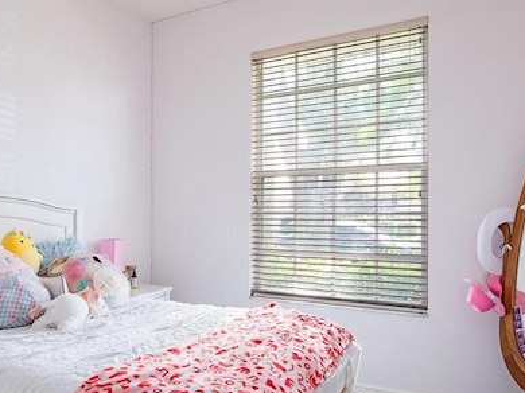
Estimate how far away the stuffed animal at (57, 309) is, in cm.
206.8
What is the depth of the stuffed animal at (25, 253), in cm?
251.6
